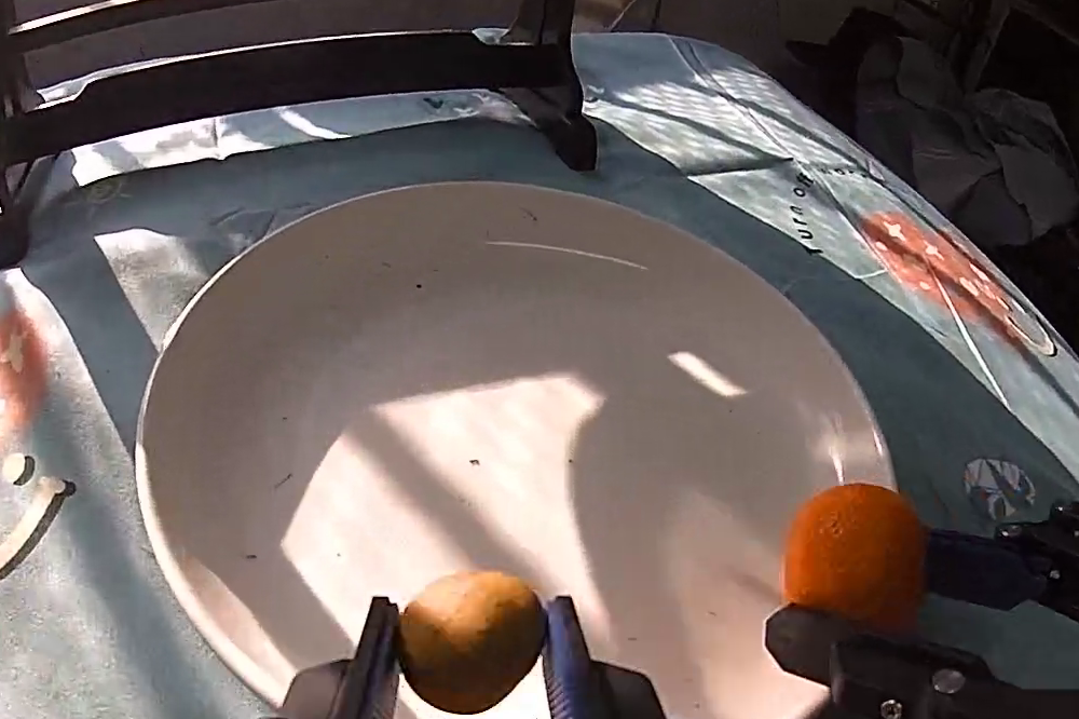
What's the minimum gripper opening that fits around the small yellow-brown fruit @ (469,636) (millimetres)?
25 millimetres
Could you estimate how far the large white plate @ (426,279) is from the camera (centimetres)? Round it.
28 centimetres
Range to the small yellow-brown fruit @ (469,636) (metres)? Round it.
0.11 metres
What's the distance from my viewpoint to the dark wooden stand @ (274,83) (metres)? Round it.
0.34 metres
